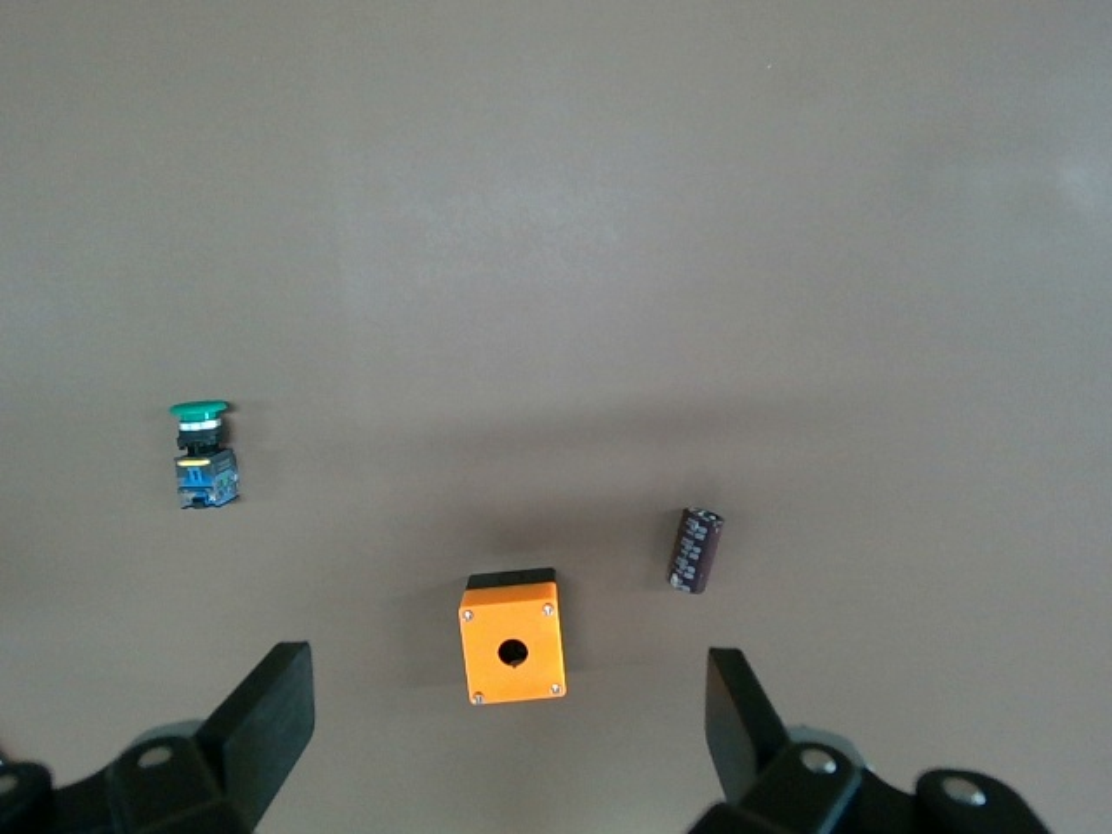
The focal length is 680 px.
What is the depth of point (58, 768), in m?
0.561
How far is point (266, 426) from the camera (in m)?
0.521
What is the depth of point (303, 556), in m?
0.538
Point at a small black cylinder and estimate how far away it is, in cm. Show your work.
Position in the image: (701, 525)
Edge pixels: (683, 589), (706, 509)
Size in the image = √((706 - 683)² + (589 - 509)²) = 83 px
Real size ≈ 6.5 cm
Depth = focal length × real size / size in the image = 680 × 6.5 / 83 = 53.3 cm
